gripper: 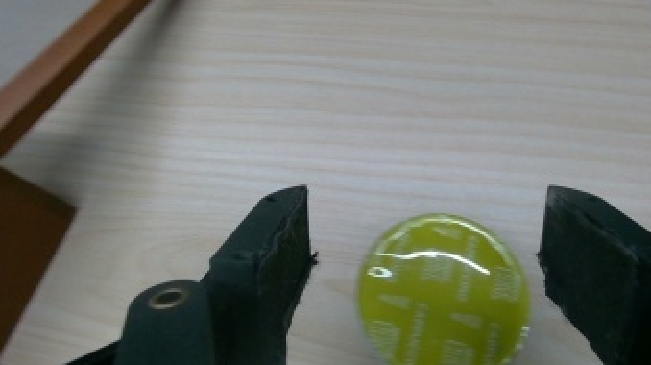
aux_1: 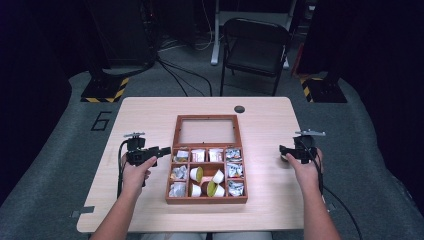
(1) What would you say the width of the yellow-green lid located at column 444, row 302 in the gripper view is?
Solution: 5.3 cm.
